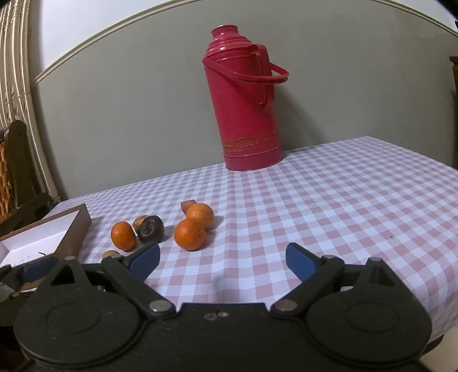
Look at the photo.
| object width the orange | 1.5 inches. |
